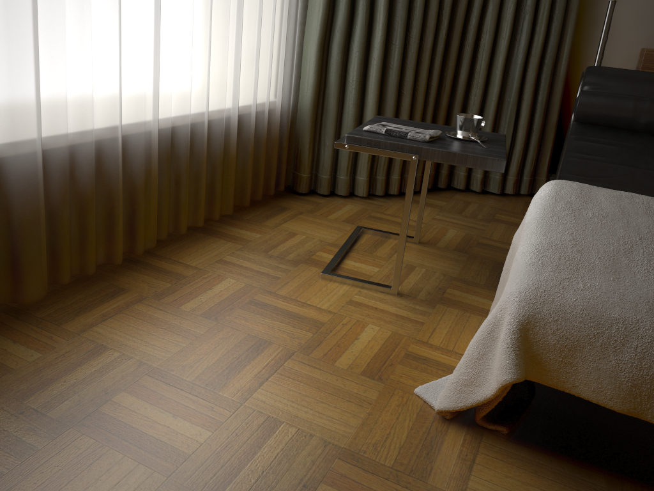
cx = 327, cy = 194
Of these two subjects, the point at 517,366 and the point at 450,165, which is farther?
the point at 450,165

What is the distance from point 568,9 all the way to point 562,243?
222cm

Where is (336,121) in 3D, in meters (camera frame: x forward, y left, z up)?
(2.82, -0.05, 0.36)

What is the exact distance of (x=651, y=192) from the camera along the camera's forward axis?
205 centimetres

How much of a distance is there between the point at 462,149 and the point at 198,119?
978mm

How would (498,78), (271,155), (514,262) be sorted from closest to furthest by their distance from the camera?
(514,262)
(271,155)
(498,78)

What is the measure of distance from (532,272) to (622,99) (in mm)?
1318

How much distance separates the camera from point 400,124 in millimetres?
2162

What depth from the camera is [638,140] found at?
2.25 m

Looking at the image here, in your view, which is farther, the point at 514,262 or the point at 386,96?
the point at 386,96

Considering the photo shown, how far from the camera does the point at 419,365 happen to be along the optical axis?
1.54 metres

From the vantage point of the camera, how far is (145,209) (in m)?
1.93

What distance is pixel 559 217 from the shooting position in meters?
1.39

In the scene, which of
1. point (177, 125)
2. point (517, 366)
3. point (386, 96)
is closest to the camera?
point (517, 366)

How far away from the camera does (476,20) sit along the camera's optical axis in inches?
116

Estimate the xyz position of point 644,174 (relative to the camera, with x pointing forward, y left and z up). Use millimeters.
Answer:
(2118, -1193, 74)

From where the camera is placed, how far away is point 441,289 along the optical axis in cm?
201

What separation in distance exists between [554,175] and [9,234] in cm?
203

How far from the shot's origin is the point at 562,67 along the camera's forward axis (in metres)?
3.14

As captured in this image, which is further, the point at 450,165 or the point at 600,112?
the point at 450,165

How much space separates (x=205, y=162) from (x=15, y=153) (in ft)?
2.64

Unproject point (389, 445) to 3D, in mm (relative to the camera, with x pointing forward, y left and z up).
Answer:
(1234, -138, -549)

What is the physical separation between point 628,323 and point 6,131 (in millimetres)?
1510
